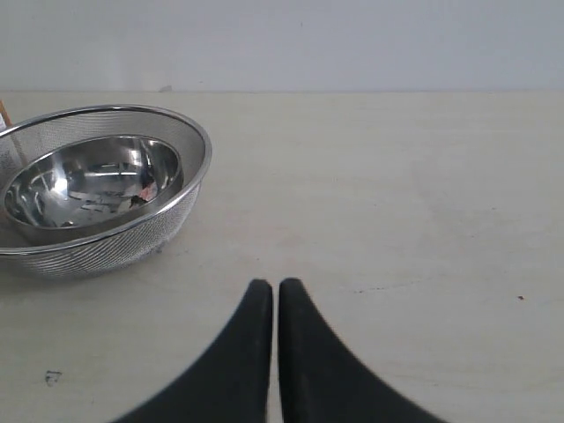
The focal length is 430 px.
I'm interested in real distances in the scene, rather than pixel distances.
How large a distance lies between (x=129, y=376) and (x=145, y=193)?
17.2 centimetres

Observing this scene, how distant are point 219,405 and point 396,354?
9.68 inches

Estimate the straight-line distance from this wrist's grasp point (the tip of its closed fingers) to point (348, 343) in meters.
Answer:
0.188

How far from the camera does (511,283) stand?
1.081 ft

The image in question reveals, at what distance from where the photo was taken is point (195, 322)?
30.9 cm

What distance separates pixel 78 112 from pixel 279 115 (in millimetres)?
254

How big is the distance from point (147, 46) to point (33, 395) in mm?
520

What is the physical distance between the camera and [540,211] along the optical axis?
400 millimetres

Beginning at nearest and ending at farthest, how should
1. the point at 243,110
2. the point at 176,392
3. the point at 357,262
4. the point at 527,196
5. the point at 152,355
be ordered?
the point at 176,392 → the point at 152,355 → the point at 357,262 → the point at 527,196 → the point at 243,110

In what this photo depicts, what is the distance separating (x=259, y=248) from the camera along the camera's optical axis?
1.210 ft

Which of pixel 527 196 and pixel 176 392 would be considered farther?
pixel 527 196

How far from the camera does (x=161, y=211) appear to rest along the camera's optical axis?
0.299 meters

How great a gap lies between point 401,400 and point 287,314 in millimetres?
35

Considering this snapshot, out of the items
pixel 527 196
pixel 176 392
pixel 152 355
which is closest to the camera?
pixel 176 392

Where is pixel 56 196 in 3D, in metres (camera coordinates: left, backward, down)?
(0.201, -0.393, 0.002)

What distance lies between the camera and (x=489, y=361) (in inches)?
10.85

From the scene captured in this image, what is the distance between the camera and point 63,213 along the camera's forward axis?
388mm

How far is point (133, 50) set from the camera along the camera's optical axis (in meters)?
0.660

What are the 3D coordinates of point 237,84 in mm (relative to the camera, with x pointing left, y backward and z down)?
(67, -674, -170)

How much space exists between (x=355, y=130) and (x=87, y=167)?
1.036 ft

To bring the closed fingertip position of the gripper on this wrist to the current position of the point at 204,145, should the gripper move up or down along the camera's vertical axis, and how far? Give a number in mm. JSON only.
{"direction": "up", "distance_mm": 71}

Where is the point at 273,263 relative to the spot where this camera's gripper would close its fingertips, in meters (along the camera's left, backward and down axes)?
(0.005, -0.233, 0.025)

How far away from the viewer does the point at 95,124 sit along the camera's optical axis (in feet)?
1.468

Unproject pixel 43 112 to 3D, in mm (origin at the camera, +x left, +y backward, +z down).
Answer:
(343, -634, -118)

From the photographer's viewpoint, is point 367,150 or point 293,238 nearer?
point 293,238

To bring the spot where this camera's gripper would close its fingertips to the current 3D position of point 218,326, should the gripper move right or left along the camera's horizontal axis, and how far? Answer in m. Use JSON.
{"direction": "left", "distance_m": 0.042}
